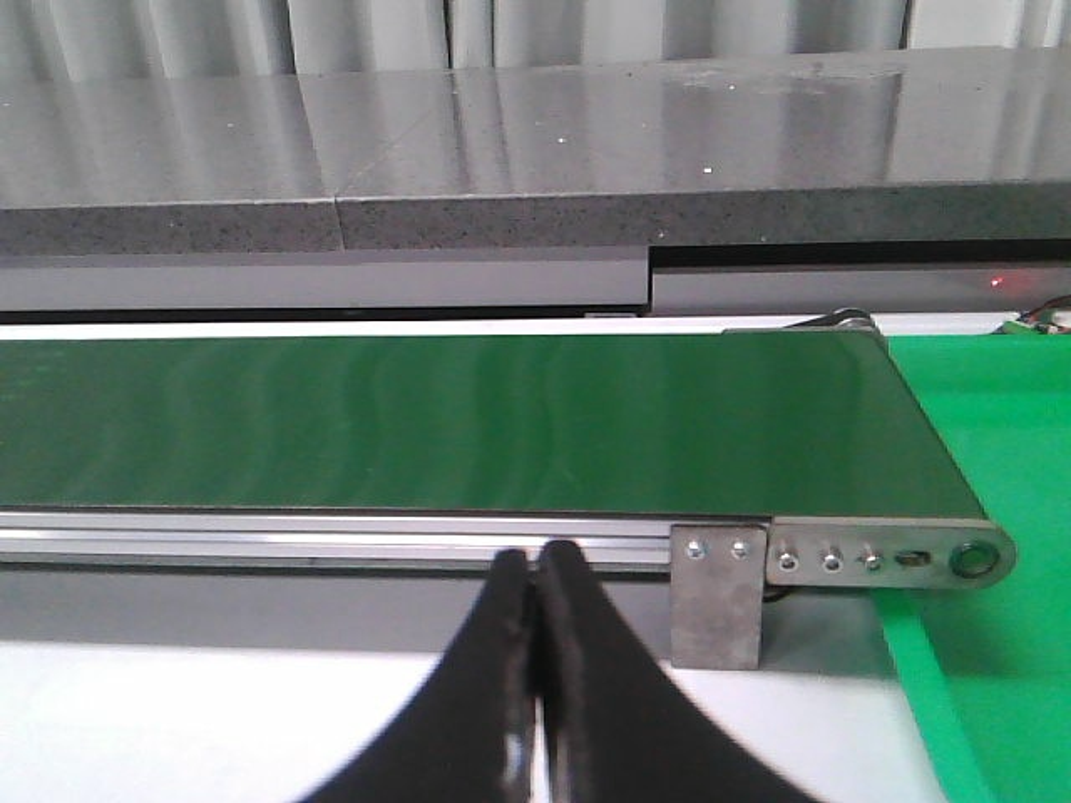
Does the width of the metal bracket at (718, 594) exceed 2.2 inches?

No.

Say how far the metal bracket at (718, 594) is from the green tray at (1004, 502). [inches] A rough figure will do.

~7 inches.

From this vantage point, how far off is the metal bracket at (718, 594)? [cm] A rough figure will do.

~31 centimetres.

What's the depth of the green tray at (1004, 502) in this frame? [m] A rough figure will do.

~0.40 metres.

